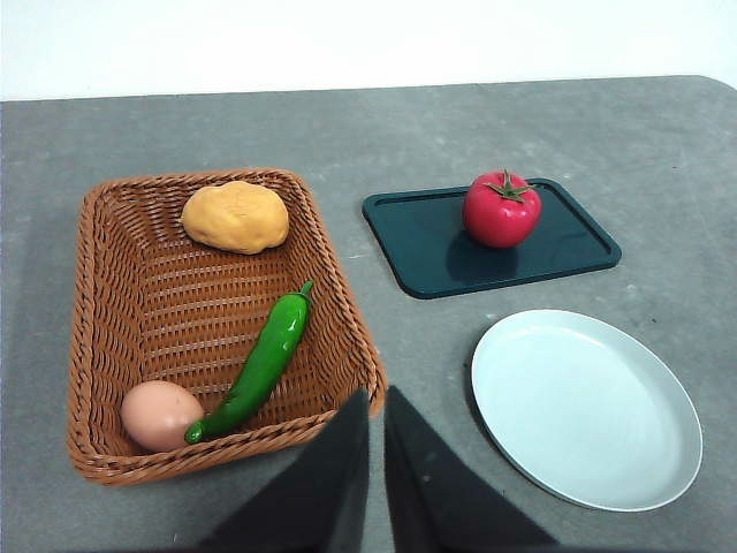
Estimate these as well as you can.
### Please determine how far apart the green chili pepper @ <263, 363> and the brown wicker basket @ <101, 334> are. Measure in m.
0.114 m

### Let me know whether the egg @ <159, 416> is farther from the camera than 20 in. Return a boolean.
false

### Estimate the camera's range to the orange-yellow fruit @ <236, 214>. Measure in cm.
46.0 cm

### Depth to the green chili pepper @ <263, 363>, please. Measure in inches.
15.2 in

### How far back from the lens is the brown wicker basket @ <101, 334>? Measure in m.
0.373 m

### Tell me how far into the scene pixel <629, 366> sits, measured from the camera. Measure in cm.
47.4 cm

